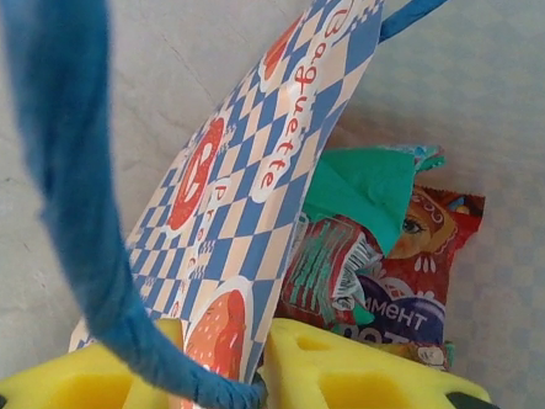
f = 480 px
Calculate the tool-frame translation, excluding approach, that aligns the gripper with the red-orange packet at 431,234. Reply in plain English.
Move 4.7 in to the right and 3.3 in down.
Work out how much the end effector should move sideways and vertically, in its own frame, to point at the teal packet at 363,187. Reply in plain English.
The alignment correction needed for the teal packet at 363,187 in the gripper's frame is 2.8 in to the right and 1.8 in down.
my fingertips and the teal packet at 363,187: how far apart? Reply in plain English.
approx 6.5 in
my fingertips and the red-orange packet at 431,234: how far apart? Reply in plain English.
approx 8.4 in
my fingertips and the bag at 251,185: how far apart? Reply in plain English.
approx 1.8 in
